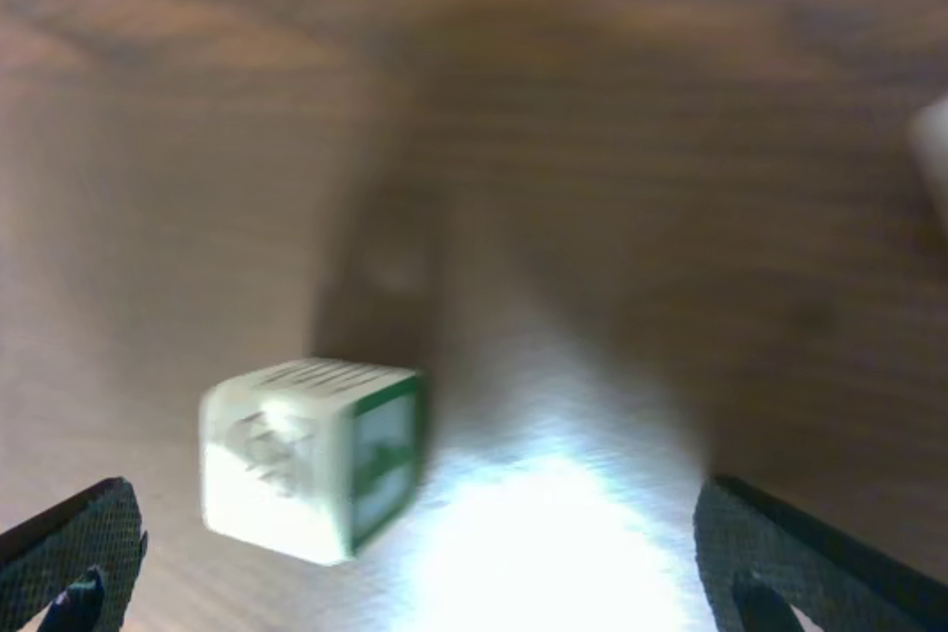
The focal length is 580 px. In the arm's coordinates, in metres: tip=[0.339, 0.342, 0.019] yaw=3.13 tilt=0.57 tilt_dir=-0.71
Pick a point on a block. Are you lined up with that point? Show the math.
Block: at (315, 421)
Spot straight below the gripper: (469, 469)
Offset right in the picture ≈ -0.015 m
Offset up in the picture ≈ 0.016 m
Picture right, in the arm's axes = (cos(yaw), sin(yaw)) = (cos(3.13), sin(3.13)) = (-1.000, 0.012)
Picture up, in the arm's axes = (-sin(yaw), cos(yaw)) = (-0.012, -1.000)
Move = offset right · picture right + offset up · picture up = -0.015 · (-1.000, 0.012) + 0.016 · (-0.012, -1.000) = (0.015, -0.016) m
Target = tip + move = (0.339, 0.342) + (0.015, -0.016) = (0.354, 0.326) m
Distance to move = √(0.015² + (-0.016)²) = 0.022 m
Lined up (within 0.02 m)? 0.022 ≥ 0.02, so no
